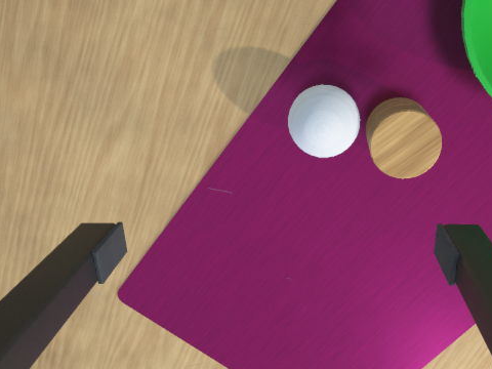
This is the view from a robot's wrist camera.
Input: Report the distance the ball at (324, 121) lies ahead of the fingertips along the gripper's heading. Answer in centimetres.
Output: 12.7
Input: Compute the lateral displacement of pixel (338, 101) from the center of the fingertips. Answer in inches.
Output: right 0.9
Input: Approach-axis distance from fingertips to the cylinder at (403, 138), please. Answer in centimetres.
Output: 13.2
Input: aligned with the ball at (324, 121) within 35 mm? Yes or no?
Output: Yes
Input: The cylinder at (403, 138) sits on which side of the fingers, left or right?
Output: right
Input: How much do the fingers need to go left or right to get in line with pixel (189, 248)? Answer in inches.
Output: left 3.2
